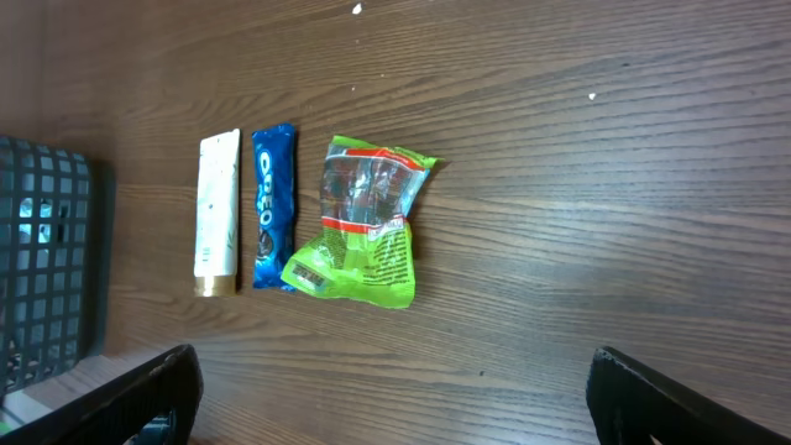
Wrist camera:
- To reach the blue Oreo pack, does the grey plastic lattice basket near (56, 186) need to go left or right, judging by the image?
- right
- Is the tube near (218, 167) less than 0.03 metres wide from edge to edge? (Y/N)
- N
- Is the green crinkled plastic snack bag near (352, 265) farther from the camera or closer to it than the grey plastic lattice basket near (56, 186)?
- closer
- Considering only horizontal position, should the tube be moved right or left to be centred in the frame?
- right
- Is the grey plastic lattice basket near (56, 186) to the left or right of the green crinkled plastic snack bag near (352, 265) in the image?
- left
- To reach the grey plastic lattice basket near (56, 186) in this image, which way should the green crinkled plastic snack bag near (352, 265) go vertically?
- up
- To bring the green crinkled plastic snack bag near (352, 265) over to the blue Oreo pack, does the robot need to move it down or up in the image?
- up
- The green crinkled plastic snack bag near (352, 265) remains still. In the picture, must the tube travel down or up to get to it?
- down
